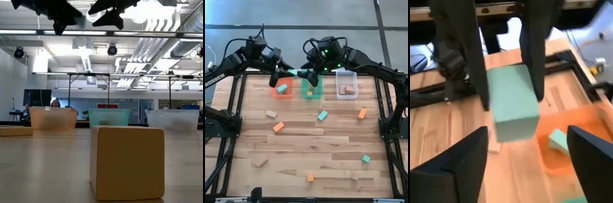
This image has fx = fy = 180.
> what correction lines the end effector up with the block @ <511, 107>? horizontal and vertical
Left by 0.011m, then up by 0.010m.
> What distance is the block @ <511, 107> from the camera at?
Approx. 0.121m.
